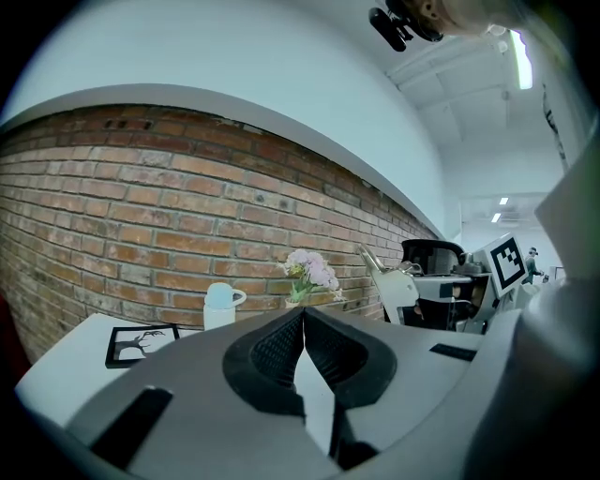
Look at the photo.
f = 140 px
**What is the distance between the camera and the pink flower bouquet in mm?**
376

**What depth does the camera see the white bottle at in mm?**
298

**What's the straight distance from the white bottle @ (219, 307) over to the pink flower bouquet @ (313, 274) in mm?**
254

